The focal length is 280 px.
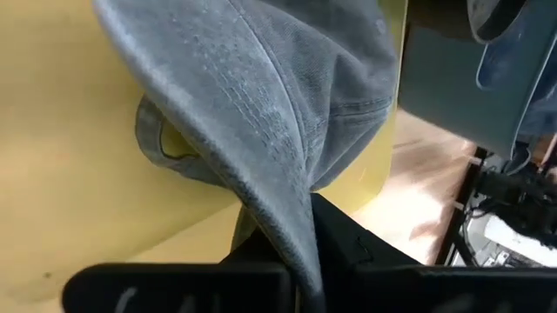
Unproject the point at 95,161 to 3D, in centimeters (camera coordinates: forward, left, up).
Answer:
(15.4, 10.2, -0.1)

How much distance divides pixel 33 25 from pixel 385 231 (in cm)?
44.5

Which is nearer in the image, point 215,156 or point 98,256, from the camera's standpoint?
point 215,156

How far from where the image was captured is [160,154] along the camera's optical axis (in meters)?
0.167

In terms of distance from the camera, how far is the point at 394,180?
0.392 m

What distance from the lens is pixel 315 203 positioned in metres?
0.094

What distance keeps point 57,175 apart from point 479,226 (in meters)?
0.786

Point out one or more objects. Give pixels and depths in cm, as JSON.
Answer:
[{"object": "denim-like fabric", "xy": [262, 123], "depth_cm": 8.7}]

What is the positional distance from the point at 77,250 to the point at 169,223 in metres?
0.054

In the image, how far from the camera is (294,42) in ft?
0.407

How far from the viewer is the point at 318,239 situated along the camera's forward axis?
8.4cm

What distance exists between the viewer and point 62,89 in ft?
0.439

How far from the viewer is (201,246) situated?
222 millimetres

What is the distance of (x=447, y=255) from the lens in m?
0.679

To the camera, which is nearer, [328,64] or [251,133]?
[251,133]

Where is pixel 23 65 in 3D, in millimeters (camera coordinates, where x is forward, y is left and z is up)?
(123, 113, 41)

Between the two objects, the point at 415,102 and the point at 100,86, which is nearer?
the point at 100,86

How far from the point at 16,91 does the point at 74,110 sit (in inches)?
0.87
